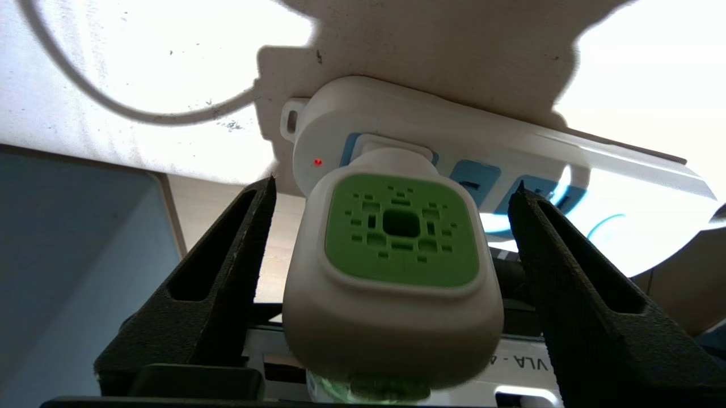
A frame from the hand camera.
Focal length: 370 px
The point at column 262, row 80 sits 14 cm from the camera.
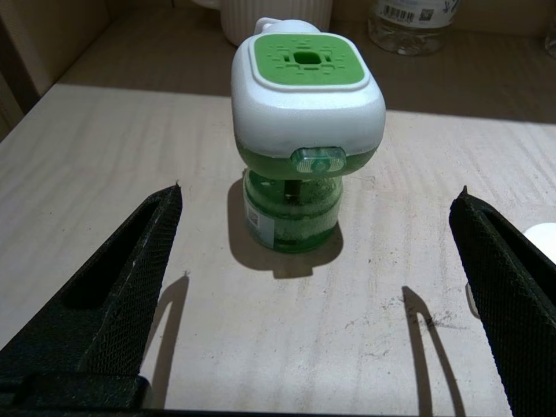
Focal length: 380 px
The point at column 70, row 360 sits 7 cm from the camera.
